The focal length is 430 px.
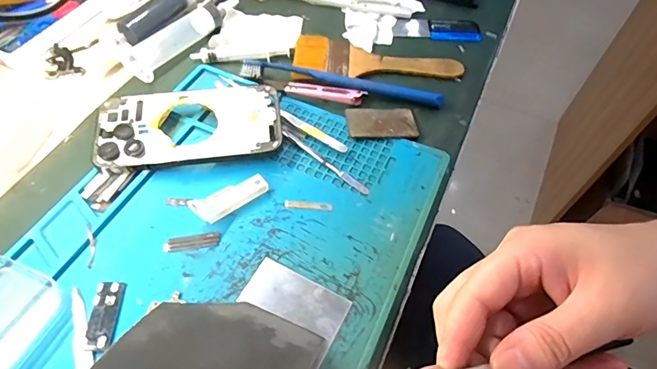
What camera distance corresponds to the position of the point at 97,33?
43.9 centimetres

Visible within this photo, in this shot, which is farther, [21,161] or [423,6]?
[423,6]

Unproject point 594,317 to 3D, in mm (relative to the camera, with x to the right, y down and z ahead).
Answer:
(117, 58, 189)

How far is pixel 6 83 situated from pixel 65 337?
25.8cm

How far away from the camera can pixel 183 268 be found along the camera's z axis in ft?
0.961

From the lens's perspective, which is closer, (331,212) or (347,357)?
(347,357)

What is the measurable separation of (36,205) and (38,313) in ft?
0.299

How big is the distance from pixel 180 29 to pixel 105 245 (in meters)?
0.236

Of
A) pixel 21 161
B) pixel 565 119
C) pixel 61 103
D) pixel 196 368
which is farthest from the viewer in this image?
pixel 565 119

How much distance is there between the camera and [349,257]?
302 mm

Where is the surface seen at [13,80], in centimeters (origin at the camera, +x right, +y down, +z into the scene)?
(-28.5, -9.4, 39.0)

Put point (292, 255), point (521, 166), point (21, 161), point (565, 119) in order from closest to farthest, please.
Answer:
point (292, 255) → point (21, 161) → point (565, 119) → point (521, 166)

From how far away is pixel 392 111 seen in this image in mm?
384

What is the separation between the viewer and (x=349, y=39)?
43.9 centimetres

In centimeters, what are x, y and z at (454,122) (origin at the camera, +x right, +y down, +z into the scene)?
(11.2, -5.5, 38.4)

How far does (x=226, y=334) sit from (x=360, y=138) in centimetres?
19.0

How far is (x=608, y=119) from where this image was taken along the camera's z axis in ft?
3.221

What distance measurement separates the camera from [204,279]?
289 millimetres

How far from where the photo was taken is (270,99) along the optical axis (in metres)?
0.364

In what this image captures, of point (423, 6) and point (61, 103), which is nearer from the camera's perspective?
point (61, 103)

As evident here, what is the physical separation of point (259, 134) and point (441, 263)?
417 mm

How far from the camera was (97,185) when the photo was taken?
32.5cm

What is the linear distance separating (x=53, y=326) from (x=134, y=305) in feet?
0.155
